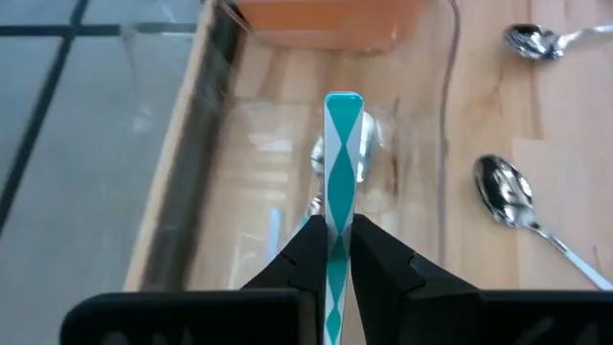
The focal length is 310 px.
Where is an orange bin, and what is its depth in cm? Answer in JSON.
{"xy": [326, 20], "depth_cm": 22.3}
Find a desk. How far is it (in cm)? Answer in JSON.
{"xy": [565, 172], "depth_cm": 20.8}
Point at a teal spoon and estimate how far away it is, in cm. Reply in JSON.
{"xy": [342, 182], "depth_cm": 9.7}
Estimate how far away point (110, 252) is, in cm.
112.5
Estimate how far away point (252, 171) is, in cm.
24.2
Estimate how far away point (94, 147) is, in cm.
126.8
